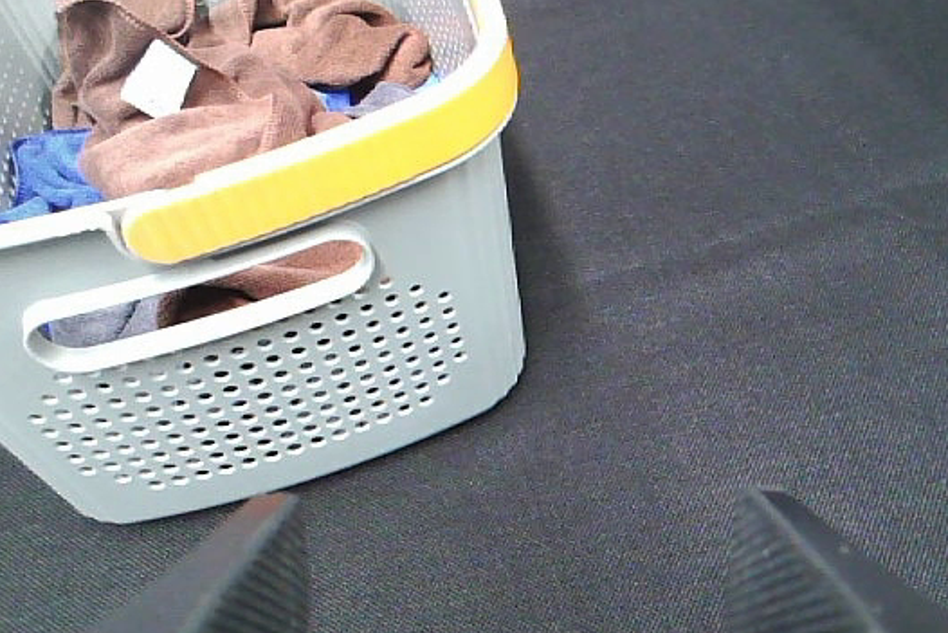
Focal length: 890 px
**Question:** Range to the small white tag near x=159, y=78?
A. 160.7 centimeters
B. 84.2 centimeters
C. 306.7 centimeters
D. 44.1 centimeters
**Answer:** D

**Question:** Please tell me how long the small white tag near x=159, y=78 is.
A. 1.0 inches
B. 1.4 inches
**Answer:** B

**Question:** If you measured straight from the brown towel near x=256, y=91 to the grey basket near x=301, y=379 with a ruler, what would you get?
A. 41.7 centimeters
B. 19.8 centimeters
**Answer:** B

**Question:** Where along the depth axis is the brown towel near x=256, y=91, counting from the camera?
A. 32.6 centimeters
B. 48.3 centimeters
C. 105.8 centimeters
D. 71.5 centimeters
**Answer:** B

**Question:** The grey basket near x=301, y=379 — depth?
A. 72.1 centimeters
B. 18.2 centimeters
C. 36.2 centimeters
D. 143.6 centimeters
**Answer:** C

